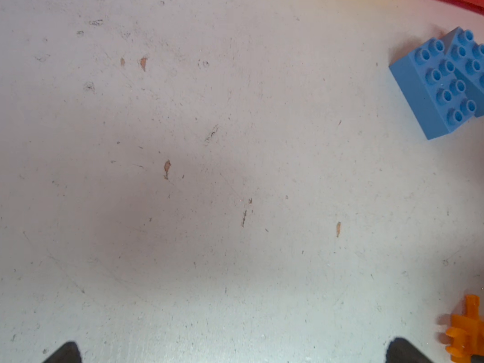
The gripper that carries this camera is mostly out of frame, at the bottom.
If the end effector should aim straight at the blue lego seen at (481, 71), what in-plane move is needed? No need to be exact. Shift it 20 cm to the right and 6 cm up.
Estimate the distance from the camera to the blue lego seen at (481, 71). No need to be exact. It's 24 cm away.
